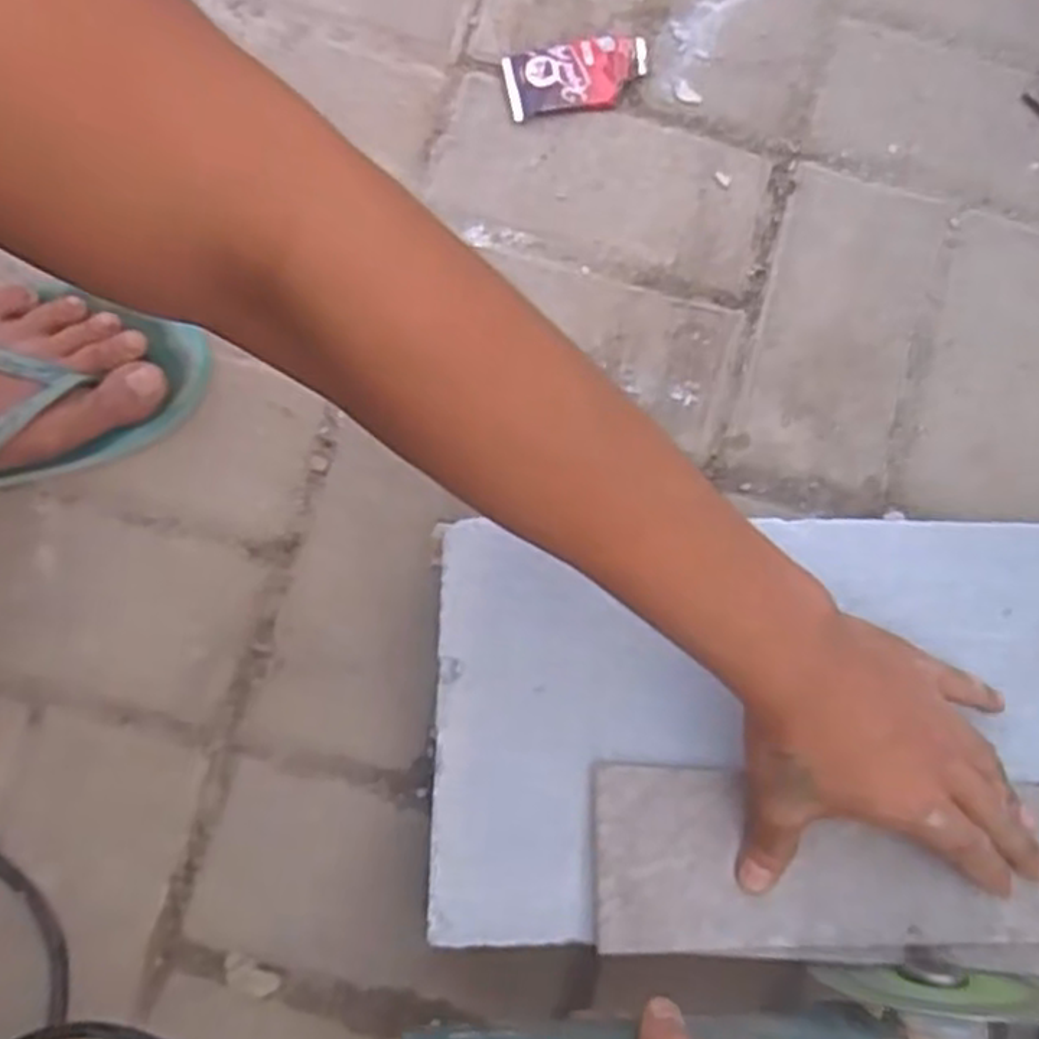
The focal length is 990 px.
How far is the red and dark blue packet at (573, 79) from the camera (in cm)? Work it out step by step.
Opposite edges: (503, 85), (647, 63)
True size: about 9.1 cm
Size in the image = sqrt((647 - 503)^2 + (85 - 63)^2) = 146 px
Depth = focal length * true size / size in the image = 990 * 9.1 / 146 = 61.7 cm
